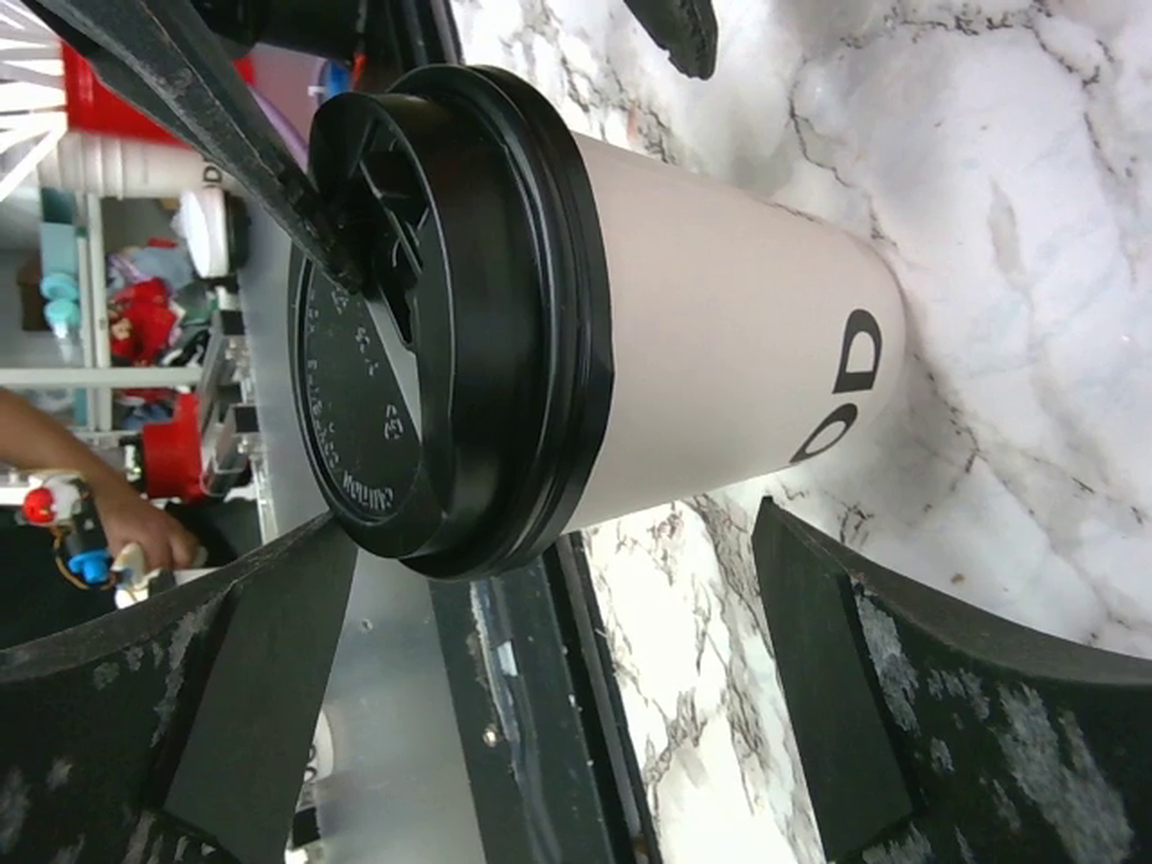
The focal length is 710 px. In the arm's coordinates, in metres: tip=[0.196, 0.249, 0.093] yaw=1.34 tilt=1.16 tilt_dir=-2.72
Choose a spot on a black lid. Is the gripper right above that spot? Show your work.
Black lid: pixel (454, 386)
Going straight down, the gripper lands at: (799, 494)
Offset right in the picture ≈ 0.036 m, after correcting for the viewing angle (in raw pixels, the point is left of the landing spot)
Offset up in the picture ≈ 0.029 m
Picture right, in the arm's axes = (cos(yaw), sin(yaw)) = (cos(1.34), sin(1.34)) = (0.229, 0.973)
Picture up, in the arm's axes = (-sin(yaw), cos(yaw)) = (-0.973, 0.229)
Move = offset right × picture right + offset up × picture up = 0.036 × (0.229, 0.973) + 0.029 × (-0.973, 0.229) = (-0.020, 0.042) m
Goal = tip + move = (0.196, 0.249) + (-0.020, 0.042) = (0.176, 0.291) m
Distance to move = √((-0.020)² + 0.042²) = 0.047 m
Lined up (within 0.02 m)? 0.047 ≥ 0.02, so no
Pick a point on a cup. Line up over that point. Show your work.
Cup: pixel (589, 333)
Going straight down, the gripper lands at: (799, 494)
Offset right in the picture ≈ 0.043 m, after correcting for the viewing angle (in raw pixels, the point is left of the landing spot)
Offset up in the picture ≈ 0.036 m
Picture right, in the arm's axes = (cos(yaw), sin(yaw)) = (cos(1.34), sin(1.34)) = (0.229, 0.973)
Picture up, in the arm's axes = (-sin(yaw), cos(yaw)) = (-0.973, 0.229)
Move = offset right × picture right + offset up × picture up = 0.043 × (0.229, 0.973) + 0.036 × (-0.973, 0.229) = (-0.025, 0.050) m
Goal = tip + move = (0.196, 0.249) + (-0.025, 0.050) = (0.171, 0.299) m
Distance to move = √((-0.025)² + 0.050²) = 0.056 m
Lined up before the move (within 0.02 m)? 0.056 ≥ 0.02, so no
